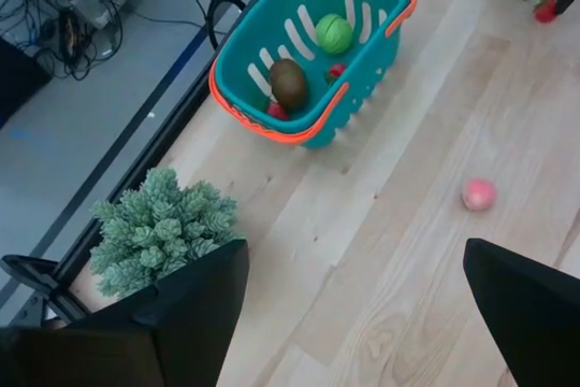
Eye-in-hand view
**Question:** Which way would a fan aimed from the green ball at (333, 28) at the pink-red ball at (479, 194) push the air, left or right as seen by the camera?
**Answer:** Right

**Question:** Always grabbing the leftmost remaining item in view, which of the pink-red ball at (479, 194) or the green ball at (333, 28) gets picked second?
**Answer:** The pink-red ball

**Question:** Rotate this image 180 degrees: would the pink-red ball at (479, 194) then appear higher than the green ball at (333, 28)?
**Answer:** Yes

